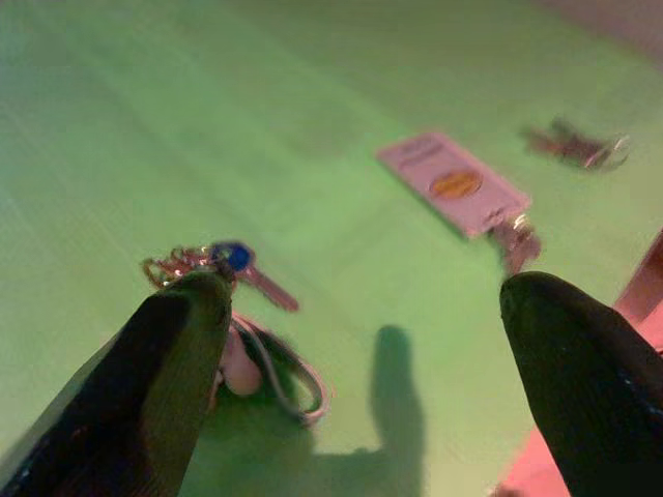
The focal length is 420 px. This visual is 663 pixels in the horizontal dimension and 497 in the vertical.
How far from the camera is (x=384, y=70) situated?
309 millimetres

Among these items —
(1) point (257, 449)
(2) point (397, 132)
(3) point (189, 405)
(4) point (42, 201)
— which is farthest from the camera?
(2) point (397, 132)

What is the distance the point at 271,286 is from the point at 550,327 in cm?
12.9

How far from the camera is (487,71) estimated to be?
321mm

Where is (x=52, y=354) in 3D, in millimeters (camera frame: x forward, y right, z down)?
(167, -112, 41)

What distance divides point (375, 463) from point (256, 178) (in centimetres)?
15.2

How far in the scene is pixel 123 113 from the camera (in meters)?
0.257

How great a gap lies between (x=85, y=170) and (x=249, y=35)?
16.9cm

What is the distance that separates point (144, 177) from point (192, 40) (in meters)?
0.144

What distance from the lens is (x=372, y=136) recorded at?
0.263 m

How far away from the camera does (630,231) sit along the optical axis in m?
0.234

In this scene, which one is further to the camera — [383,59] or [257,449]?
[383,59]

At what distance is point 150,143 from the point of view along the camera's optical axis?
243mm

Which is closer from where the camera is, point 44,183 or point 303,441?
point 303,441

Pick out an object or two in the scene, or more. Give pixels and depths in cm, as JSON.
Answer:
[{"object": "blue-headed key", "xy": [233, 259], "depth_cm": 19.2}]

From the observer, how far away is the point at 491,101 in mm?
297

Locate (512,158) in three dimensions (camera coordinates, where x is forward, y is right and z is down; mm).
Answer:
(261, 109, -56)

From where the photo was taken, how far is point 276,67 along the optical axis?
30.0 cm
